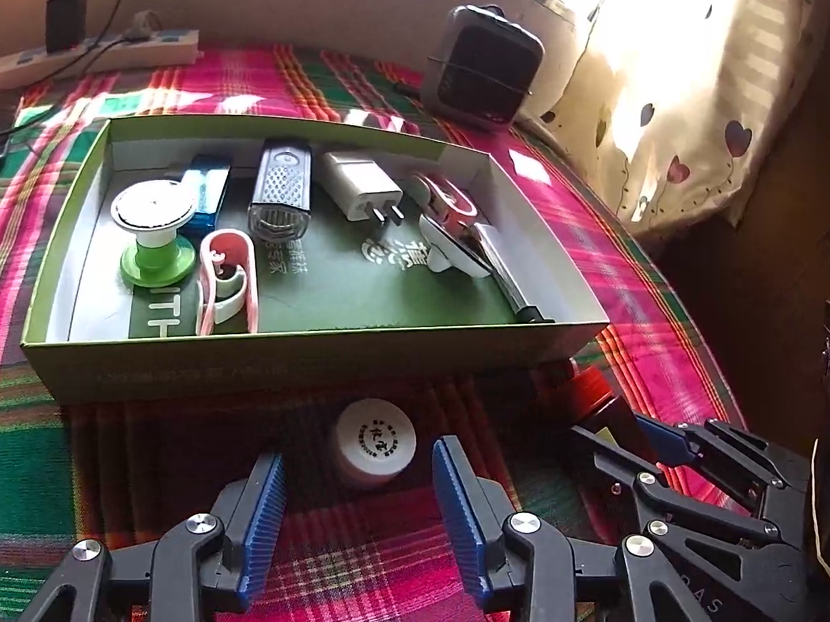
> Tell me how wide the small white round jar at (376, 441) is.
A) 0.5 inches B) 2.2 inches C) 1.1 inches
C) 1.1 inches
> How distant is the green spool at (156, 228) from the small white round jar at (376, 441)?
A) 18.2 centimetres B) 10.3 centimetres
B) 10.3 centimetres
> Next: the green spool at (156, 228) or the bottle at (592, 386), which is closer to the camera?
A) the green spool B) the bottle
A) the green spool
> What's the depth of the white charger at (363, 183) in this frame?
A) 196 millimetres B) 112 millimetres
A) 196 millimetres
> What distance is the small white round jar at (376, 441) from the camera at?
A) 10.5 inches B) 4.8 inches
B) 4.8 inches
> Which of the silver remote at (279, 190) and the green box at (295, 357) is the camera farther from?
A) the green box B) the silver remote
B) the silver remote
